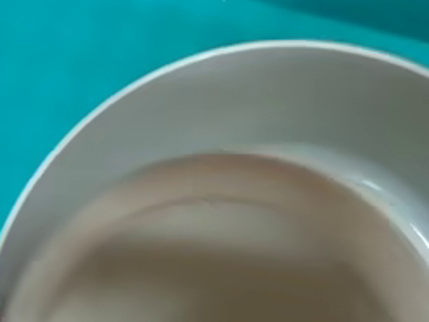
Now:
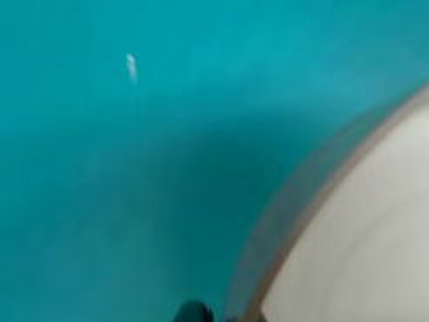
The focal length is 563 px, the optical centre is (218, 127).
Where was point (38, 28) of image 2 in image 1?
out of view
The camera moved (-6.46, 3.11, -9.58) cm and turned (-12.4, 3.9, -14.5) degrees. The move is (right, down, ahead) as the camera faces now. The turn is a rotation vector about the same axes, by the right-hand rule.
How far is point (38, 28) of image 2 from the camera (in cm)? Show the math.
In image 1: out of view, so can't triangulate
Depth ≈ 25.6 cm
